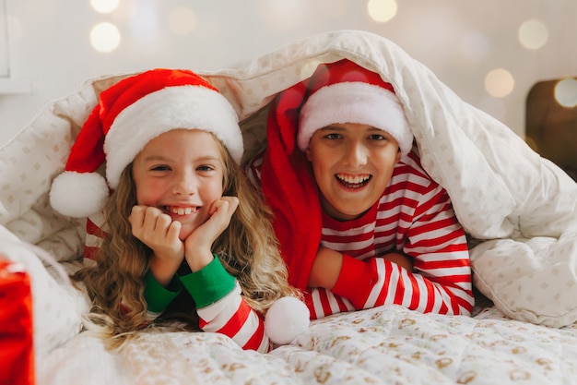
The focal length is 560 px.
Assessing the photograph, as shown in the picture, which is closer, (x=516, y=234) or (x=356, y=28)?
(x=516, y=234)

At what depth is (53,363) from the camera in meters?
0.73

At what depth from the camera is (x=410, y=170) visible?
1.14 m

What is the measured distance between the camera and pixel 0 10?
1.31m

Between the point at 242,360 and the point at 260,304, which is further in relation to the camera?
the point at 260,304

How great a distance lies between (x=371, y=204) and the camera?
1.10 metres

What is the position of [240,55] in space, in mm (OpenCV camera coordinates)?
(-134, -377, 1562)

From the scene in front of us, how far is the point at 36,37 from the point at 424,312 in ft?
3.55

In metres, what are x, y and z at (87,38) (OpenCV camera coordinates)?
(-0.50, -0.38, 1.40)

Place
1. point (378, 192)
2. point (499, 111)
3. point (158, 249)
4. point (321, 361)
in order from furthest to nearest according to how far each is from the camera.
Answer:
point (499, 111)
point (378, 192)
point (158, 249)
point (321, 361)

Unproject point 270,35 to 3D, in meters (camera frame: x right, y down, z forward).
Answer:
(-0.05, -0.44, 1.60)

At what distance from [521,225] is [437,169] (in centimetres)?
30

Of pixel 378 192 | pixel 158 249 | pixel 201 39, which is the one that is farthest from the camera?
pixel 201 39

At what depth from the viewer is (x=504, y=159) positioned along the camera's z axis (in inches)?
44.2

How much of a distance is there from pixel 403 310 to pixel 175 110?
19.7 inches

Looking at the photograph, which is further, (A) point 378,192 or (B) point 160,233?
(A) point 378,192

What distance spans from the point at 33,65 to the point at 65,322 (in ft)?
2.61

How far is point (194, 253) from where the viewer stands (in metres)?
0.92

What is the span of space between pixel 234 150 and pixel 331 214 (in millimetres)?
255

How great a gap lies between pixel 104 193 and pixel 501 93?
56.5 inches

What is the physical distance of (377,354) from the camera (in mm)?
763

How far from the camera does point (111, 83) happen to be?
1.07 m

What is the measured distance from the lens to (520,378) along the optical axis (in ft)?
2.28
